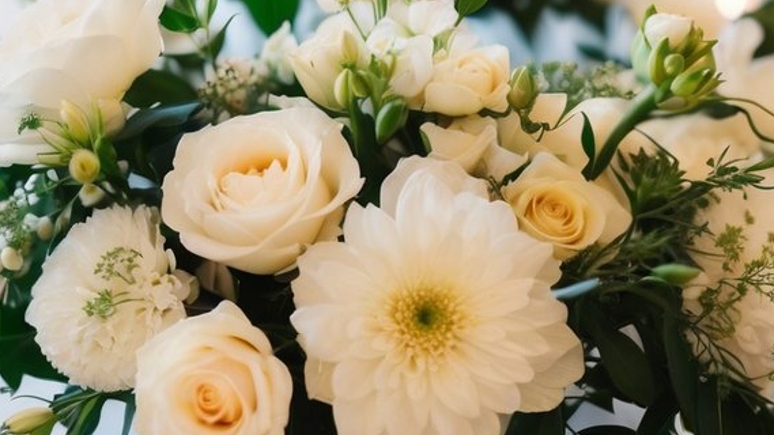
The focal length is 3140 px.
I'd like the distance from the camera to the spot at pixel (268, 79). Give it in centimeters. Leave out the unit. 123.8
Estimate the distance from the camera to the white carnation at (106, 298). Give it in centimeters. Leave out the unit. 115.3
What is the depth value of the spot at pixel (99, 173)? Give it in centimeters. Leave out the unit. 118.0
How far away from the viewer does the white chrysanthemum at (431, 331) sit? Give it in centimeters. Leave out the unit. 112.5
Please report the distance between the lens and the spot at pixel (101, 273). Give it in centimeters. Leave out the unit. 116.3
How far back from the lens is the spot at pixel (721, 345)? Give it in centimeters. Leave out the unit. 118.9
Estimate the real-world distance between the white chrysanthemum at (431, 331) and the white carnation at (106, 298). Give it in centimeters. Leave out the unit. 12.2
